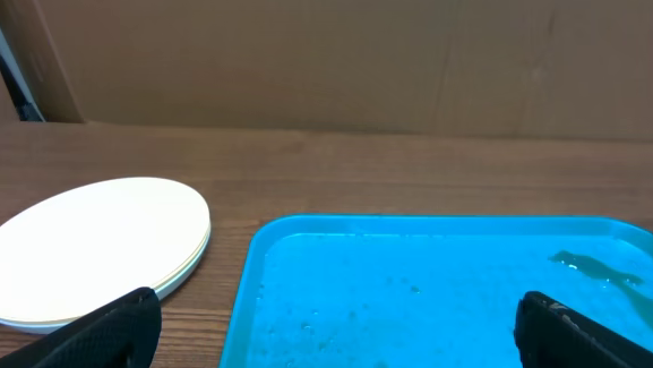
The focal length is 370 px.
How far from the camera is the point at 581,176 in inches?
19.66

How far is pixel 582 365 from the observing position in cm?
7.0

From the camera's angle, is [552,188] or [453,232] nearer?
[453,232]

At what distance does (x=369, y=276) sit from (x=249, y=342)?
115 mm

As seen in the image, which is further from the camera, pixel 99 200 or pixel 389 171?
pixel 389 171

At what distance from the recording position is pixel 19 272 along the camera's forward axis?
311mm

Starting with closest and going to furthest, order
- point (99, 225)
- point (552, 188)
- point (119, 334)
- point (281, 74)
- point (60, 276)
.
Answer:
1. point (119, 334)
2. point (60, 276)
3. point (99, 225)
4. point (552, 188)
5. point (281, 74)

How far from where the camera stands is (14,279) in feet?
0.987

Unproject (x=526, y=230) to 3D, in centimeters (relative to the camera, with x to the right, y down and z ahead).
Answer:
(21.4, 5.0, 38.5)

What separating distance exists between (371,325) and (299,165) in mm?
270

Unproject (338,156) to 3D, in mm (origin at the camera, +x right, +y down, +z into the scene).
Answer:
(18, -39, 530)

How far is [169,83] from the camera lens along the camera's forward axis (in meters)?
0.617

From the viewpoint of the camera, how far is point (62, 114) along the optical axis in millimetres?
692

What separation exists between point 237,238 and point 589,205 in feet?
1.369

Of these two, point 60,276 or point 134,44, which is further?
point 134,44

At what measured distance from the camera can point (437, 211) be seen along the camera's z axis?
421mm

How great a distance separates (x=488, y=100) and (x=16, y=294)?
2.012 feet

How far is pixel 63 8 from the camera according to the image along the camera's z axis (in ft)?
1.892

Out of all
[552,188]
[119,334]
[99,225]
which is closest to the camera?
[119,334]

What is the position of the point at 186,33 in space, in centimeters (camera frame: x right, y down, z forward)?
(-21.6, -23.2, 56.6)

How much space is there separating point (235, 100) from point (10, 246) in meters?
0.369

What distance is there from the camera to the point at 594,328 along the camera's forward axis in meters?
0.070

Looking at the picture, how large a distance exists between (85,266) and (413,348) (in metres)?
0.285
